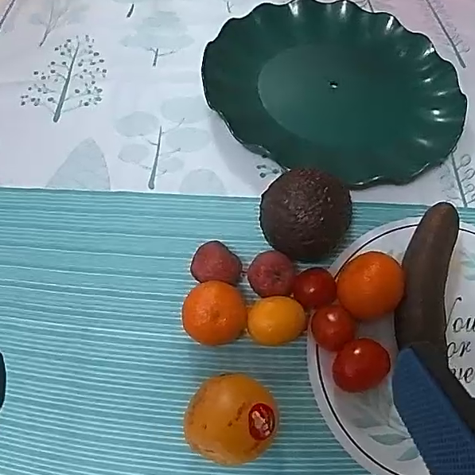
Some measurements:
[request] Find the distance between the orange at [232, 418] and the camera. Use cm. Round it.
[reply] approx. 23 centimeters
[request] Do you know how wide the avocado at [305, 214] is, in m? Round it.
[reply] approx. 0.06 meters
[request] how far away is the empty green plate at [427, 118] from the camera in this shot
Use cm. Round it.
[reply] approx. 39 centimeters
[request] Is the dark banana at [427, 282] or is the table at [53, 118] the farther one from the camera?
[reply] the table
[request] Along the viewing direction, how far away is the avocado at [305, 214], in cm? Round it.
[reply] approx. 30 centimeters
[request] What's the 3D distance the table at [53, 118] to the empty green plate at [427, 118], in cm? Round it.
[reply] approx. 33 centimeters
